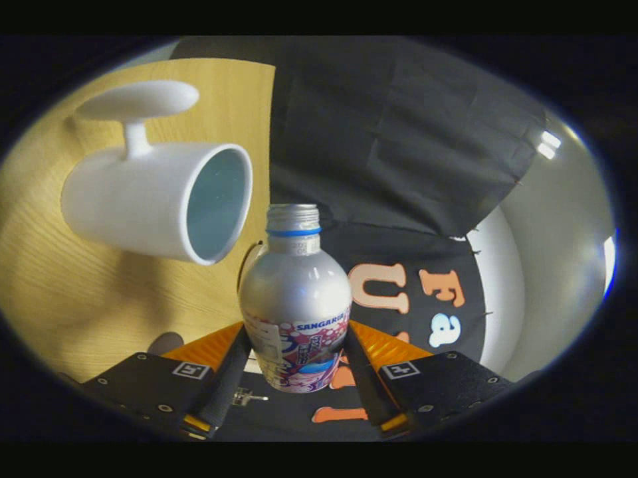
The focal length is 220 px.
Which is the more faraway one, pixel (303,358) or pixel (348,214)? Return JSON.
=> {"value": "pixel (348,214)"}
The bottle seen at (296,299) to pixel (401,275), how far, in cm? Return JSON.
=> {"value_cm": 98.2}
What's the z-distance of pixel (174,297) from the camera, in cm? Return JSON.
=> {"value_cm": 19.9}
